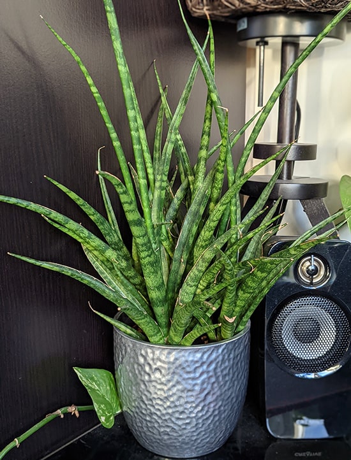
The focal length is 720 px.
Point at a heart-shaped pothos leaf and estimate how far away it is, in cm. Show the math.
Pixel: (101, 393)
Endpoints: (90, 369), (113, 424)
Apparent size = √((113 − 90)² + (424 − 369)²) = 60 px
Real size ≈ 6.3 cm
Depth = focal length × real size ÷ apparent size = 720 × 6.3 ÷ 60 = 75.6 cm
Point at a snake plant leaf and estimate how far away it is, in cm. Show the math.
Pixel: (170, 149)
Endpoints: (153, 222), (196, 60)
Apparent size = √((196 − 153)² + (222 − 60)²) = 168 px
Real size ≈ 16.6 cm
Depth = focal length × real size ÷ apparent size = 720 × 16.6 ÷ 168 = 71.1 cm
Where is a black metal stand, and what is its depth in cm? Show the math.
Pixel: (287, 111)
Endpoints: (281, 14), (318, 232)
Apparent size = √((318 − 281)² + (232 − 14)²) = 221 px
Real size ≈ 25.3 cm
Depth = focal length × real size ÷ apparent size = 720 × 25.3 ÷ 221 = 82.4 cm
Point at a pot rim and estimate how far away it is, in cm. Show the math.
Pixel: (184, 347)
Endpoints: (113, 330), (245, 334)
Apparent size = √((245 − 113)² + (334 − 330)²) = 132 px
Real size ≈ 13.6 cm
Depth = focal length × real size ÷ apparent size = 720 × 13.6 ÷ 132 = 74.2 cm
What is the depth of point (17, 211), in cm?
71.6
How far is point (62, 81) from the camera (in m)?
0.736
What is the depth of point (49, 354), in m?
0.768
